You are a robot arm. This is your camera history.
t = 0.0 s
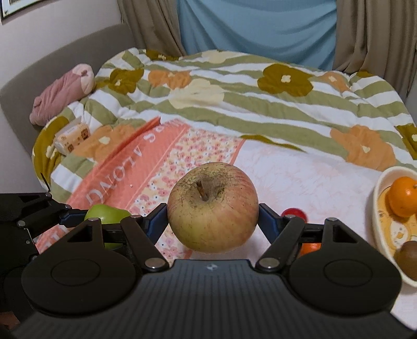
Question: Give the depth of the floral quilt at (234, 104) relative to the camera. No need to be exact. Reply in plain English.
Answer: The floral quilt at (234, 104) has a depth from the camera of 72 cm.

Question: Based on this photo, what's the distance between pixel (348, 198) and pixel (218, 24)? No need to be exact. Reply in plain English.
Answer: Taking depth into account, pixel (348, 198) and pixel (218, 24) are 143 cm apart.

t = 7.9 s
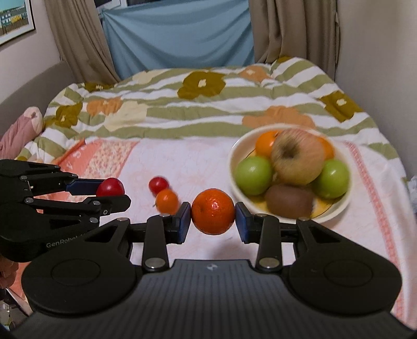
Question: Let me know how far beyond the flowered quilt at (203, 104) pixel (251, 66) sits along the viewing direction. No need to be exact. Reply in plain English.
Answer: Subtracting the depth of the flowered quilt at (203, 104) from that of pixel (251, 66) gives 28 cm.

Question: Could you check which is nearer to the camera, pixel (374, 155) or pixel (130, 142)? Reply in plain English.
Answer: Of pixel (374, 155) and pixel (130, 142), the shallower in depth is pixel (374, 155).

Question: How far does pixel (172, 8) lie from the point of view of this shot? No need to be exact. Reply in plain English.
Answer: Pixel (172, 8) appears at a camera distance of 109 cm.

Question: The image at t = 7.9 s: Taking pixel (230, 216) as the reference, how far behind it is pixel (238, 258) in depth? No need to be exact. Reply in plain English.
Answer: The extra depth of pixel (238, 258) over pixel (230, 216) is 8 cm.

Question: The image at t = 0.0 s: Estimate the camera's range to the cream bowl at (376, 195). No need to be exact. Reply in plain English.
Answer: The scene depth at the cream bowl at (376, 195) is 18 cm.

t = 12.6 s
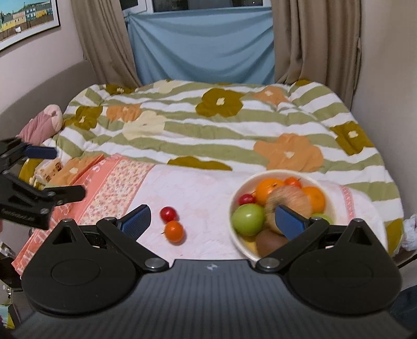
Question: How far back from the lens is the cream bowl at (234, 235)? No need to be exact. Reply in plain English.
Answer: The camera is separated from the cream bowl at (234, 235) by 28 cm.

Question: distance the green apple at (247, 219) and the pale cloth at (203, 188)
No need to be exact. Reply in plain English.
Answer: The segment joining the green apple at (247, 219) and the pale cloth at (203, 188) has a length of 14 cm.

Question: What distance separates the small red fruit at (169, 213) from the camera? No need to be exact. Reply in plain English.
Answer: Measured from the camera, the small red fruit at (169, 213) is 33 cm away.

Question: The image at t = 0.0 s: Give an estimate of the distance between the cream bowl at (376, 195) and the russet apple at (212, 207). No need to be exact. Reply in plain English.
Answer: In the real scene, the cream bowl at (376, 195) and the russet apple at (212, 207) are separated by 23 cm, point to point.

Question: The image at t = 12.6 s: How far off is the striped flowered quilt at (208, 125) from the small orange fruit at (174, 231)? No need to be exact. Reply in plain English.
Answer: The actual distance between the small orange fruit at (174, 231) and the striped flowered quilt at (208, 125) is close to 65 cm.

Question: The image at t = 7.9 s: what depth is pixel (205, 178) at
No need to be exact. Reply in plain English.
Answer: The estimated depth of pixel (205, 178) from the camera is 31 cm.

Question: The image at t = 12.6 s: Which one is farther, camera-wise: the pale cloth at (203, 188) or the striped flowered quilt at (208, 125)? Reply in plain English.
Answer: Between the pale cloth at (203, 188) and the striped flowered quilt at (208, 125), the object deeper in the scene is the striped flowered quilt.

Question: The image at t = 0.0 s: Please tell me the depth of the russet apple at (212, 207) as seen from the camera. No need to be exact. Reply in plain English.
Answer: Looking through the camera, the russet apple at (212, 207) is about 11 cm away.

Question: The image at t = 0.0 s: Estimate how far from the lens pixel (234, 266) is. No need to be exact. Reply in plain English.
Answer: The z-distance from the camera to pixel (234, 266) is 6 cm.

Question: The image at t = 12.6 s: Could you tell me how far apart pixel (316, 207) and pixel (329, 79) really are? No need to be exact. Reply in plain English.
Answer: Measured point to point, pixel (316, 207) and pixel (329, 79) are 124 cm apart.

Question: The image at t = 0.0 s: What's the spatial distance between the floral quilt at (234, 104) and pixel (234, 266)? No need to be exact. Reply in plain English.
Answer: The estimated distance from pixel (234, 266) to the floral quilt at (234, 104) is 71 cm.

